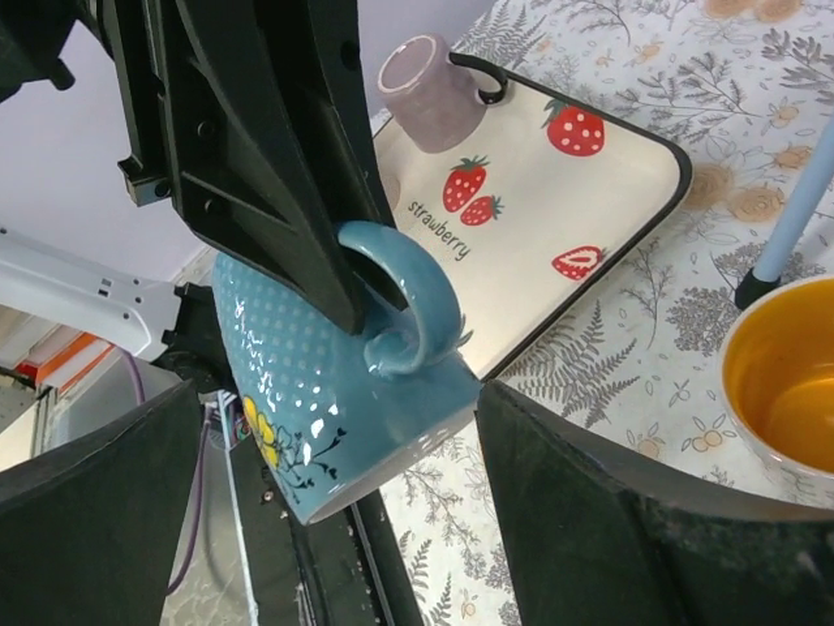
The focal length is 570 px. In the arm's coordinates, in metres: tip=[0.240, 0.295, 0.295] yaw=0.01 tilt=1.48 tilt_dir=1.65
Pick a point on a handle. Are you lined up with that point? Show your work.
Handle: pixel (399, 352)
Going straight down, the gripper lands at: (409, 427)
Offset right in the picture ≈ 0.005 m
Offset up in the picture ≈ 0.019 m
Picture right, in the arm's axes = (cos(yaw), sin(yaw)) = (cos(0.01), sin(0.01)) = (1.000, 0.010)
Picture up, in the arm's axes = (-sin(yaw), cos(yaw)) = (-0.010, 1.000)
Move = offset right × picture right + offset up × picture up = 0.005 × (1.000, 0.010) + 0.019 × (-0.010, 1.000) = (0.005, 0.019) m
Goal = tip + move = (0.240, 0.295) + (0.005, 0.019) = (0.245, 0.314) m
Length of the move = √(0.005² + 0.019²) = 0.01965 m
Lined up (within 0.02 m)? 0.01965 < 0.02, so yes
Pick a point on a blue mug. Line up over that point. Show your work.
Blue mug: pixel (361, 398)
Going straight down, the gripper lands at: (409, 427)
Offset right in the picture ≈ -0.010 m
Offset up in the picture ≈ 0.009 m
Picture right, in the arm's axes = (cos(yaw), sin(yaw)) = (cos(0.01), sin(0.01)) = (1.000, 0.010)
Picture up, in the arm's axes = (-sin(yaw), cos(yaw)) = (-0.010, 1.000)
Move = offset right × picture right + offset up × picture up = -0.010 × (1.000, 0.010) + 0.009 × (-0.010, 1.000) = (-0.010, 0.009) m
Goal = tip + move = (0.240, 0.295) + (-0.010, 0.009) = (0.230, 0.304) m
Length of the move = √((-0.010)² + 0.009²) = 0.013 m
Lined up before moving (within 0.02 m)? 0.013 < 0.02, so yes
